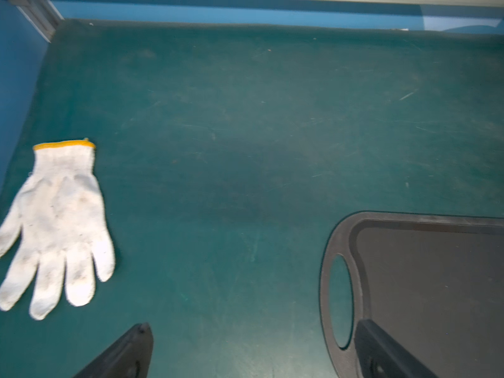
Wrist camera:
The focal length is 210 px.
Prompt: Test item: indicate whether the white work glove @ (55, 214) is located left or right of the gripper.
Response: left

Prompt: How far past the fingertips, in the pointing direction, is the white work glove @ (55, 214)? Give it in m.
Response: approx. 0.162 m

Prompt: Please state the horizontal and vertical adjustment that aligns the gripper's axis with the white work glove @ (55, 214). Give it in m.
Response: left 0.245 m and down 0.044 m

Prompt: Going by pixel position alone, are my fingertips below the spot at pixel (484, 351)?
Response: no

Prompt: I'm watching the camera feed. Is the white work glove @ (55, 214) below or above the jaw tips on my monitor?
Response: above

